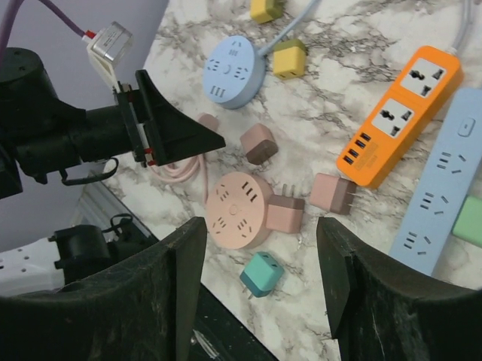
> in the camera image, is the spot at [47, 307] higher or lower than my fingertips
In the camera image, the spot at [47, 307] appears lower than the fingertips.
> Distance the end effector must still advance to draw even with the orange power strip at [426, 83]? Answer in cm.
20.6 cm ahead.
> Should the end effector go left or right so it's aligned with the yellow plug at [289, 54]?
Right, that's it.
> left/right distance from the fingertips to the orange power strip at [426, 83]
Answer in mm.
Approximately 161 mm right.
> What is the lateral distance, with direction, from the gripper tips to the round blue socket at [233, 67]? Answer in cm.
5.5 cm left, more or less.
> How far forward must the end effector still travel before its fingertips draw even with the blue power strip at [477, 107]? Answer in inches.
Still 6.5 in.
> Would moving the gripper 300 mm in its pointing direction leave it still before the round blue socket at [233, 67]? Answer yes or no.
Yes.
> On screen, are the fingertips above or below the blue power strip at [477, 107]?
The fingertips appear below the blue power strip at [477, 107] in the 2D image.
